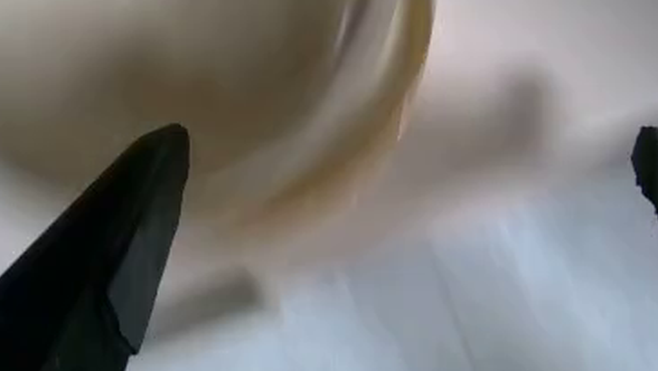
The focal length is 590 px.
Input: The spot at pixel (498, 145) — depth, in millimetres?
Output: 187 mm
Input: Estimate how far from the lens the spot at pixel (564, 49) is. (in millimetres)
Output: 178 mm
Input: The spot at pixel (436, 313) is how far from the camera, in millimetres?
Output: 596 mm
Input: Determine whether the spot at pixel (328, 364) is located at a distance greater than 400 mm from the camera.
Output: yep
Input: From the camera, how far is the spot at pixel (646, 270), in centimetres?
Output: 52.0 cm
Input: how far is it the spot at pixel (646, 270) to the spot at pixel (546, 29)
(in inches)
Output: 16.7 in
